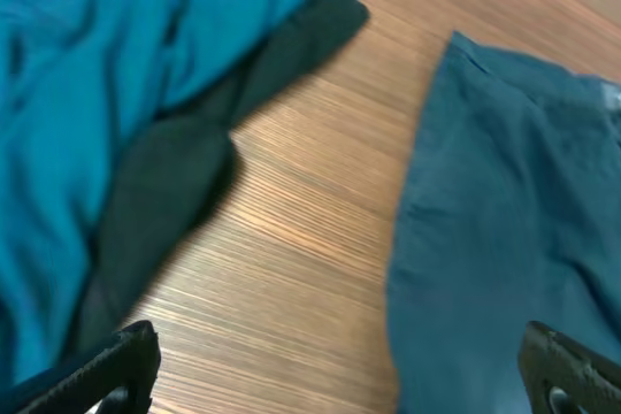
left or right the black garment at (174, 174):
left
the black garment at (174, 174) distance along gripper axis:
141 millimeters
